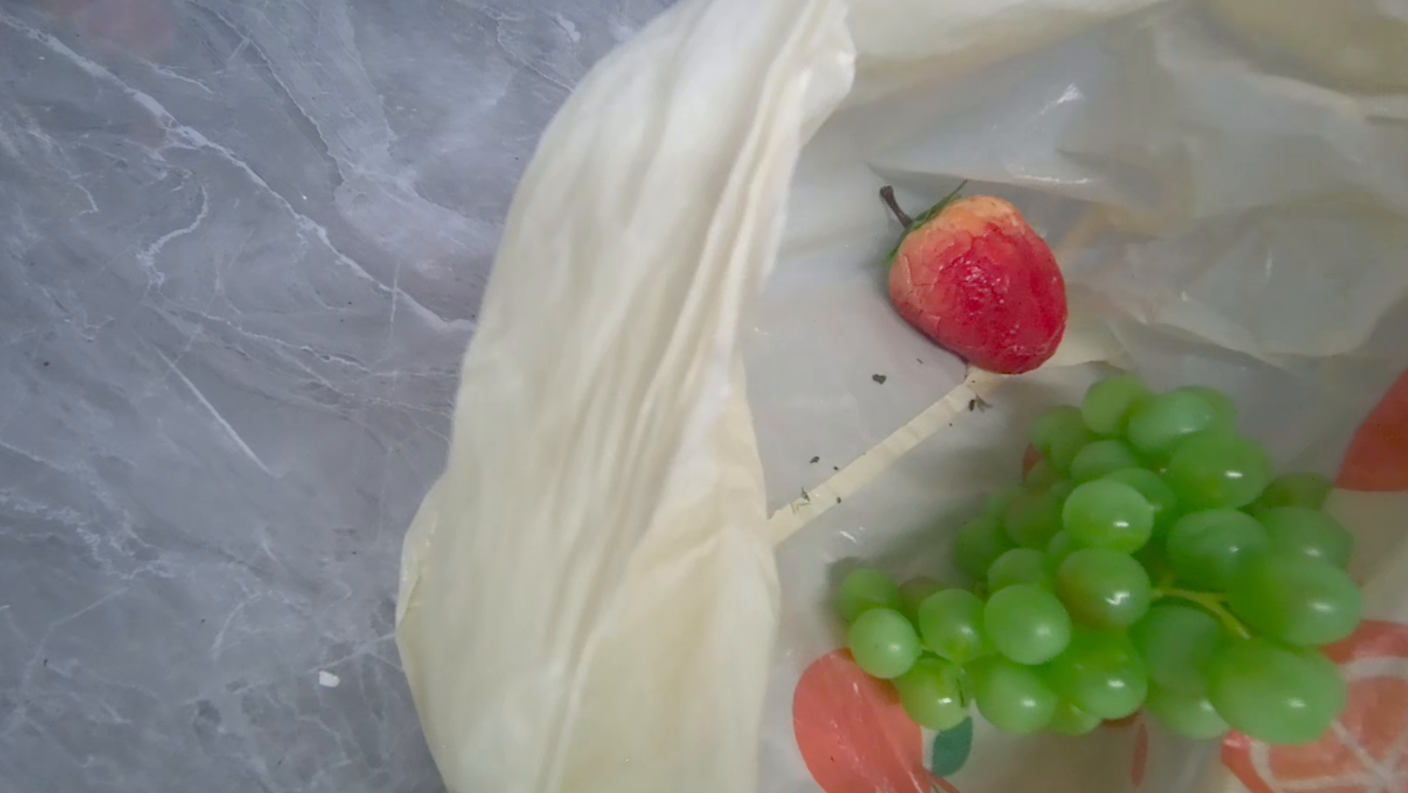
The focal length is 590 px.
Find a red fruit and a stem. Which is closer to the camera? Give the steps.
Red fruit: pixel (974, 270), depth: about 22.1 cm
Stem: pixel (1208, 602), depth: about 13.8 cm
Depths: 13.8 < 22.1
Closer: stem
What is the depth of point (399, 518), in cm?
19.1
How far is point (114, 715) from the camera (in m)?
0.158
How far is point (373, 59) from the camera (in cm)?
29.6
